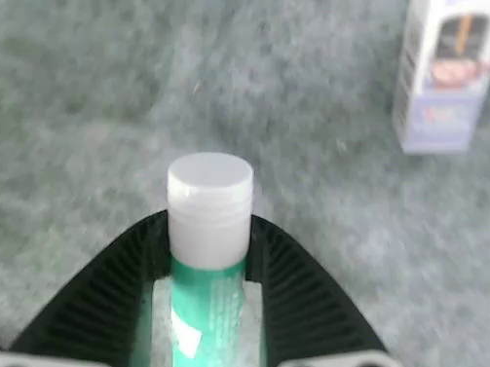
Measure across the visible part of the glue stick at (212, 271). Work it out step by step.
Physical span ≈ 1.9 cm
Opposite edges: (171, 271), (244, 271)
Apparent span = 244 - 171 = 73 px
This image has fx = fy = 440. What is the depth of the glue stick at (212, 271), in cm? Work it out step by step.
Depth = focal length · physical span / apparent span = 440 · 1.9 / 73 = 11.5 cm
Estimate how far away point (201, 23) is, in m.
0.110
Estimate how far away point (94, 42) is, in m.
0.116
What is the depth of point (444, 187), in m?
0.137
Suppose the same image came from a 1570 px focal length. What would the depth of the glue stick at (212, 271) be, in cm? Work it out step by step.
Depth = focal length · physical span / apparent span = 1570 · 1.9 / 73 = 40.9 cm
